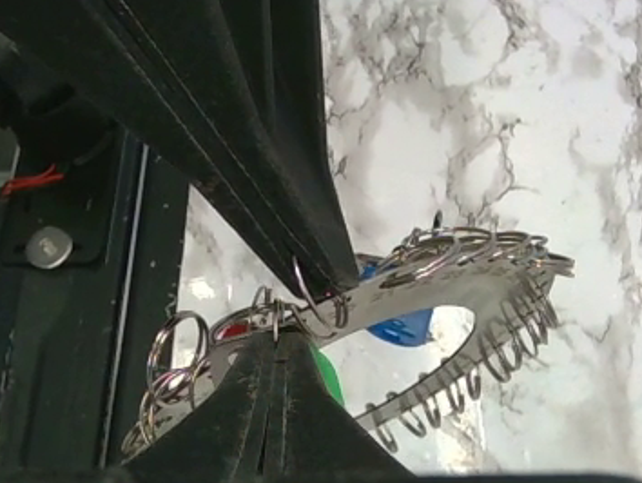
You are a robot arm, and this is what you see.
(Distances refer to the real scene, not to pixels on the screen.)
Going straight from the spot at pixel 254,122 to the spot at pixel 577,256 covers 34.8 centimeters.
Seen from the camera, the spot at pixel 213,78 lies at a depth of 12.6 centimeters.
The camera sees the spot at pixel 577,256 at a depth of 43.4 centimeters.
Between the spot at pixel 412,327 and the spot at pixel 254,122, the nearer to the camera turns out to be the spot at pixel 254,122.
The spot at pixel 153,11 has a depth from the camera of 11.9 centimeters.
